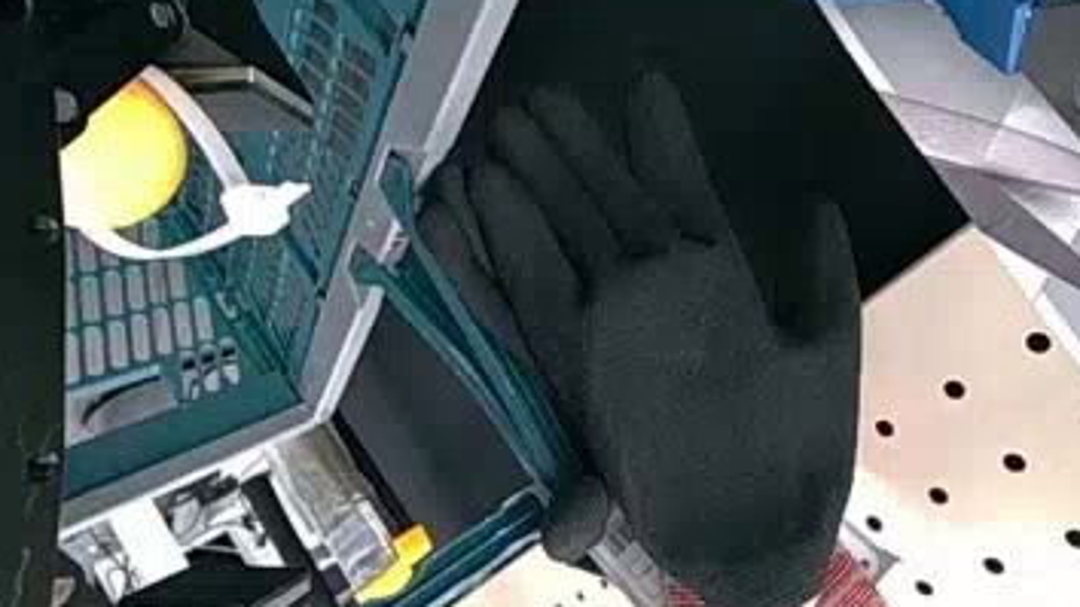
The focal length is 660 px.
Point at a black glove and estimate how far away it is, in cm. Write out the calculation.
Position in the image: (694, 352)
Edge pixels: (537, 95), (840, 516)
Size in the image = sqrt((840 - 537)^2 + (516 - 95)^2) = 519 px
Real size: about 17.0 cm
Depth = focal length * real size / size in the image = 660 * 17.0 / 519 = 21.6 cm
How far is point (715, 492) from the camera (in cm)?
20.3
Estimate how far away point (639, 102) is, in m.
0.223
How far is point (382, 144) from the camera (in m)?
0.217
